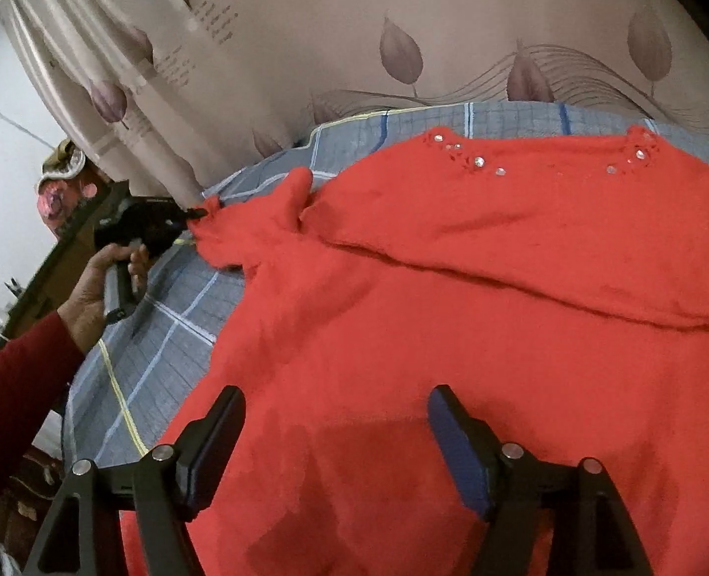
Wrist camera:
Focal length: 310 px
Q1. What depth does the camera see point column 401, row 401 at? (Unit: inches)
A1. That's 4.6 inches.

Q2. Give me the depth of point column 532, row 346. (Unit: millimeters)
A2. Roughly 109 millimeters.

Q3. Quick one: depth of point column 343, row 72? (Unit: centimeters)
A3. The depth is 34.3 centimeters.

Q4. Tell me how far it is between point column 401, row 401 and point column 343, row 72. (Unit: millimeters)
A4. ~411 millimeters

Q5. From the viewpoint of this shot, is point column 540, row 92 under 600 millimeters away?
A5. Yes

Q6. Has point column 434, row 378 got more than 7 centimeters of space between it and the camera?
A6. Yes

